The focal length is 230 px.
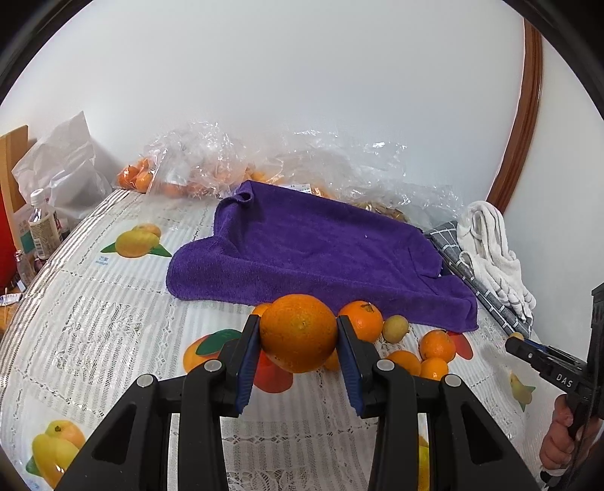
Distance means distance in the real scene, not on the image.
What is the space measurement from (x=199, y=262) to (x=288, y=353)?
0.400 ft

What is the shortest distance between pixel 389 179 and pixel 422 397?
1.446ft

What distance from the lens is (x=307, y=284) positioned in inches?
7.90

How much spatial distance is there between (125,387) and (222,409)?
0.357 feet

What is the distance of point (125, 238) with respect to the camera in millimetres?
215

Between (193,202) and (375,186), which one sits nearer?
(193,202)

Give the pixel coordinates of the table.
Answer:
[94,321]

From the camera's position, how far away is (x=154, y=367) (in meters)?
0.129

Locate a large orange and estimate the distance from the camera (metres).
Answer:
(298,332), 0.097 metres

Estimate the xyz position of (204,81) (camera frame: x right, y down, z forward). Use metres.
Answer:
(-0.182, -0.351, 0.319)

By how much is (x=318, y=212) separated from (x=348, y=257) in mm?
105

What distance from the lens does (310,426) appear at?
5.14 inches

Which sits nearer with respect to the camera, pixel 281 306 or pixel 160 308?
pixel 281 306

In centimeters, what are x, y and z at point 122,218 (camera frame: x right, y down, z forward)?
(-23.3, -5.8, 23.8)

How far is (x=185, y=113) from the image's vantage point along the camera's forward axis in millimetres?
353

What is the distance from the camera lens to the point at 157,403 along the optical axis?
5.5 cm

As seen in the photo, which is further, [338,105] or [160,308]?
[338,105]

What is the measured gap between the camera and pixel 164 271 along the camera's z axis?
20.2cm

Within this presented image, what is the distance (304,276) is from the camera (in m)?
0.199

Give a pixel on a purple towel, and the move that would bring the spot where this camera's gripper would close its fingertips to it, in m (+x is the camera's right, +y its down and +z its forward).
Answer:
(321, 249), offset (0.030, -0.051, 0.171)
